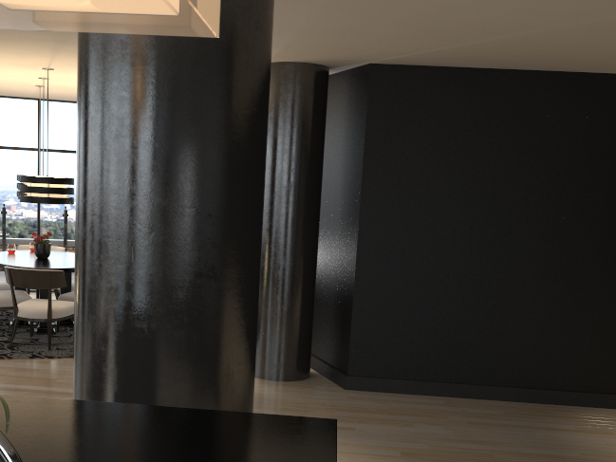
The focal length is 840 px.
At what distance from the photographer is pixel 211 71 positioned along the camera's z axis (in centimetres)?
339

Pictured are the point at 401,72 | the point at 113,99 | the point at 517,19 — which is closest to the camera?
the point at 113,99

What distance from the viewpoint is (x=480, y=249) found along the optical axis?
23.3 feet

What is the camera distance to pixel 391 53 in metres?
6.56

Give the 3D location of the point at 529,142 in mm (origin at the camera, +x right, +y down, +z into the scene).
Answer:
(1790, -701, 7055)

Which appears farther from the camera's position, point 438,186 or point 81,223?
point 438,186

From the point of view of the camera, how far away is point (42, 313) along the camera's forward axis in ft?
26.2

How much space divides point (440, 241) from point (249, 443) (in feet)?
17.1

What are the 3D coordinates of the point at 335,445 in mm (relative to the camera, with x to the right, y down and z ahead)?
(72, 548, 2105)

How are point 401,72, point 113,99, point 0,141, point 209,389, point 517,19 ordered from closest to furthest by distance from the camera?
point 113,99, point 209,389, point 517,19, point 401,72, point 0,141

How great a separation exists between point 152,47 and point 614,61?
4277 mm

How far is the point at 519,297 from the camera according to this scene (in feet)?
23.3

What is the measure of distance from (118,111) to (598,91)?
4.87m

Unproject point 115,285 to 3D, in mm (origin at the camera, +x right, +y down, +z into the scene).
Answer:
(-768, 214, 3307)

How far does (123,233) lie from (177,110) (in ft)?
1.72

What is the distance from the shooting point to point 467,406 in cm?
688

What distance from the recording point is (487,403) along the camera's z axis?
7.02 meters

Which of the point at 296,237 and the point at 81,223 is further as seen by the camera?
the point at 296,237

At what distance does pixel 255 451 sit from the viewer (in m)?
2.01

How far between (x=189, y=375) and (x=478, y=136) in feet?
14.2

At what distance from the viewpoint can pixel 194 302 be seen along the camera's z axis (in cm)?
342

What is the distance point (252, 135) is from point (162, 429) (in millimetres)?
1735

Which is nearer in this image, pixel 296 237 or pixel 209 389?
pixel 209 389
